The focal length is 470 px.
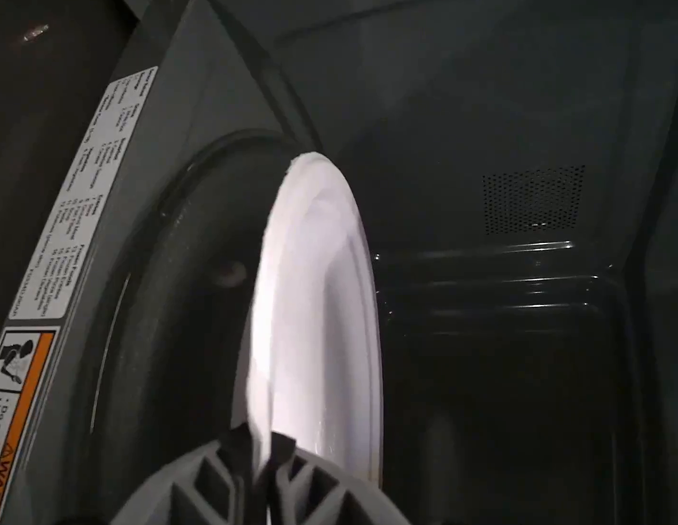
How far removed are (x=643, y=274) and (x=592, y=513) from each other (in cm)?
18.3

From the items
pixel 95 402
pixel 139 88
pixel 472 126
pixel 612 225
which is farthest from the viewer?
pixel 612 225

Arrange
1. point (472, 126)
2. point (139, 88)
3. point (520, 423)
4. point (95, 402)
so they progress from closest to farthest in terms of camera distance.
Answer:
point (95, 402) < point (139, 88) < point (472, 126) < point (520, 423)

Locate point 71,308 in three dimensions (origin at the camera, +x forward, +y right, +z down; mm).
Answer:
(131, -81, 13)

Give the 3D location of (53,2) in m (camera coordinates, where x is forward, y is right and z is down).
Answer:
(0.182, -0.121, -0.118)

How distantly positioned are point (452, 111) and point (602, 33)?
0.09 m

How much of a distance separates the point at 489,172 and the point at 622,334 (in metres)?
0.18

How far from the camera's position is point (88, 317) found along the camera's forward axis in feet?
0.44

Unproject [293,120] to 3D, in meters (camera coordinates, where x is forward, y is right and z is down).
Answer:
(0.283, -0.025, -0.086)

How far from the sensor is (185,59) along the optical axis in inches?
7.89

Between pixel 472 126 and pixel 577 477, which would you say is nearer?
pixel 472 126

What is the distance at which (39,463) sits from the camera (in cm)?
11.1

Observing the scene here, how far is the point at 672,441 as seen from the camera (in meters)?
0.29

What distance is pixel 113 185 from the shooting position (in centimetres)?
15.5

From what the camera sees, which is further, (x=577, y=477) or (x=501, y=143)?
(x=577, y=477)

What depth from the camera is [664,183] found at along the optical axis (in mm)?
288

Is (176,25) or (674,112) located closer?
(176,25)

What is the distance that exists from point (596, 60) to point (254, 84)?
0.568 feet

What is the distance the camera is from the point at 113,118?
177 millimetres

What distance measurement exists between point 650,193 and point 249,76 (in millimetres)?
260

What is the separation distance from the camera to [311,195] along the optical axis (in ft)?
0.56

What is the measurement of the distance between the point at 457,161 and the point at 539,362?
0.658 ft

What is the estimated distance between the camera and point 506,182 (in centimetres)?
32.5
